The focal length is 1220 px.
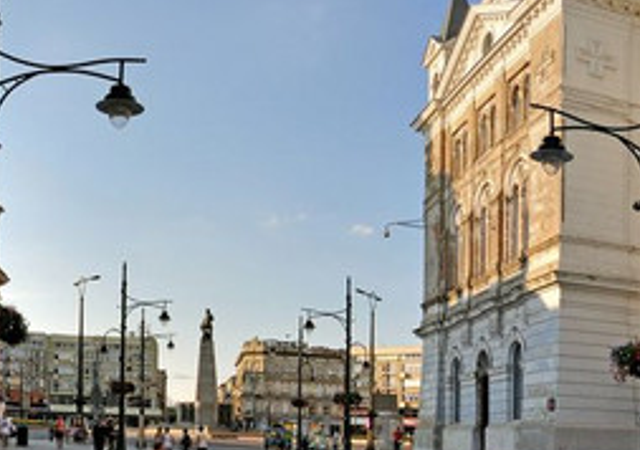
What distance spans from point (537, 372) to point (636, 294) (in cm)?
376

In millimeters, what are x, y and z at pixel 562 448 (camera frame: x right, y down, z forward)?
(6849, 6300, 34150)

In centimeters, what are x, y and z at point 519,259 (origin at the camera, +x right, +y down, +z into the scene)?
(640, 110, 3865)

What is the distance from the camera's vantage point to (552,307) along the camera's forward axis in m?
35.1

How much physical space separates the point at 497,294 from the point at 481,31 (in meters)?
10.6

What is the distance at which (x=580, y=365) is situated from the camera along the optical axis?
3478 centimetres

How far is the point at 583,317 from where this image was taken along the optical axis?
3501 centimetres

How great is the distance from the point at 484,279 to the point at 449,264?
5547mm

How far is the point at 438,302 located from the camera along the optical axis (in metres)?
48.8

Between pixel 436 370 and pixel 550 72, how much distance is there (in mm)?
16187

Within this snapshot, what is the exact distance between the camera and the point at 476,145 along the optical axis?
45.1 metres

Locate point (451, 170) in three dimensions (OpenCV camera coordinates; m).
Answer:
(5.29, -2.18, 48.54)

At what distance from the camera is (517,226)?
40.2 m

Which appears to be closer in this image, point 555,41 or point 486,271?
point 555,41

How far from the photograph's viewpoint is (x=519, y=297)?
37781 millimetres

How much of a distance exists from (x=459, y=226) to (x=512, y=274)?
24.4 ft

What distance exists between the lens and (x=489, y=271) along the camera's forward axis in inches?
1662

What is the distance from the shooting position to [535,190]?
123 ft

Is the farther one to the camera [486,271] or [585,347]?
[486,271]

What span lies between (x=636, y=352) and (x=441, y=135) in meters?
32.5
